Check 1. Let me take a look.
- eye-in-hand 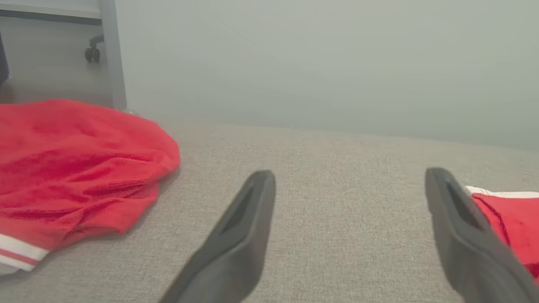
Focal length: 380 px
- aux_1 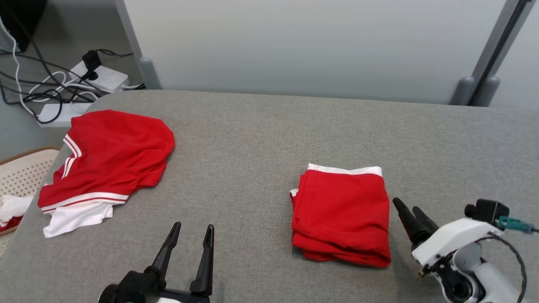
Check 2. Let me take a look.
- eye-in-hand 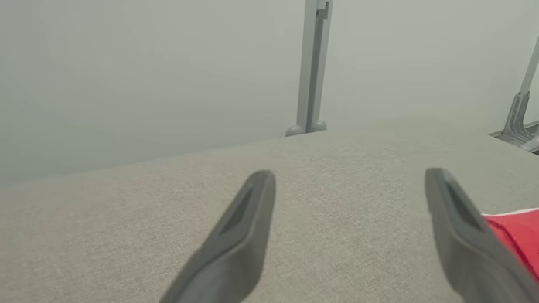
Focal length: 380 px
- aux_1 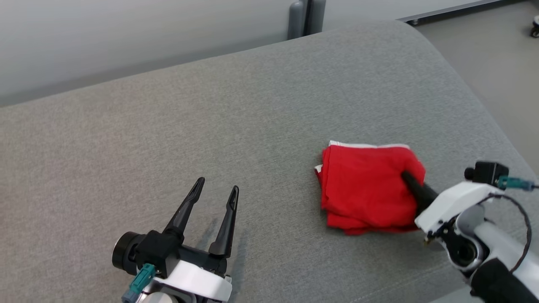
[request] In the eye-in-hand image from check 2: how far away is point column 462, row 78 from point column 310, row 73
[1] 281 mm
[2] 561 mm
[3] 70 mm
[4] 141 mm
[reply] [2] 561 mm
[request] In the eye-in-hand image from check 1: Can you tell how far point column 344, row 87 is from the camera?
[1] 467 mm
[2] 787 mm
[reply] [2] 787 mm
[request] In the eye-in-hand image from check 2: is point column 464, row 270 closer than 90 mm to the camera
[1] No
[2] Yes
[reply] [2] Yes
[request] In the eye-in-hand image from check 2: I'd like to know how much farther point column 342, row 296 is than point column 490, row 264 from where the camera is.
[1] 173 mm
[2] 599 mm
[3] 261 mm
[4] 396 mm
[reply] [1] 173 mm
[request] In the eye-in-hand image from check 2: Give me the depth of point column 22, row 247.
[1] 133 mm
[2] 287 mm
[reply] [2] 287 mm
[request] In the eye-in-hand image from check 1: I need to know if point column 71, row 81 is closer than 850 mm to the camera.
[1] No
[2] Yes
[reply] [1] No
